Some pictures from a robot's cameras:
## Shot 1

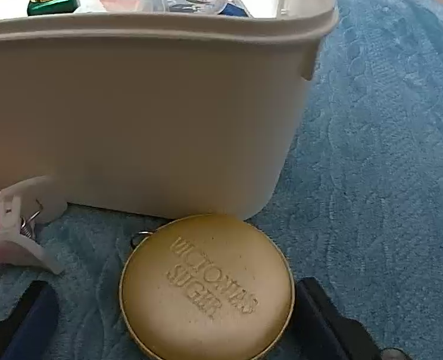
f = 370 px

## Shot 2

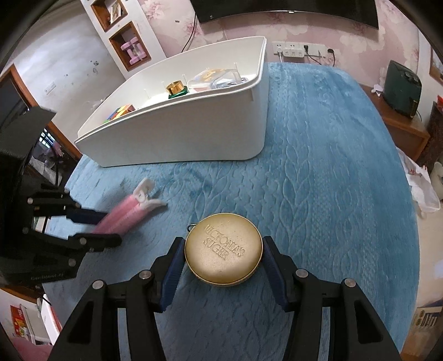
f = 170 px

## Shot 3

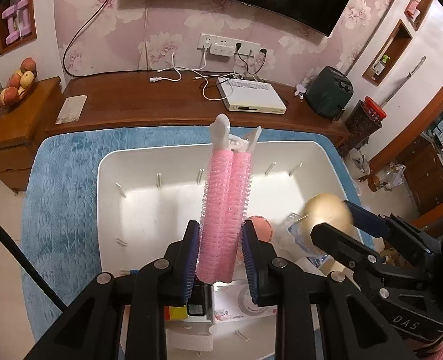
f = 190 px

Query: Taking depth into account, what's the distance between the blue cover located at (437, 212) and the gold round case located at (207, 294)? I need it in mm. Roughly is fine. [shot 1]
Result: 110
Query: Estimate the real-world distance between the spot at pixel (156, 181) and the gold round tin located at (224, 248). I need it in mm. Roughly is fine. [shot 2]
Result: 130
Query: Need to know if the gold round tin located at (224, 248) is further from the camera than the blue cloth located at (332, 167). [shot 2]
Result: No.
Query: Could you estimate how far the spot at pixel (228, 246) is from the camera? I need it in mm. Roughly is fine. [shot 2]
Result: 97
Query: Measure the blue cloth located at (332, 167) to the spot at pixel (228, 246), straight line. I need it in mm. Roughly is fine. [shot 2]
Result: 124
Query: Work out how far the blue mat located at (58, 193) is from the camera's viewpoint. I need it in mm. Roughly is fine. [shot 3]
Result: 216
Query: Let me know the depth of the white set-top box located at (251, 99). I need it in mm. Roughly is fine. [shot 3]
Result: 871
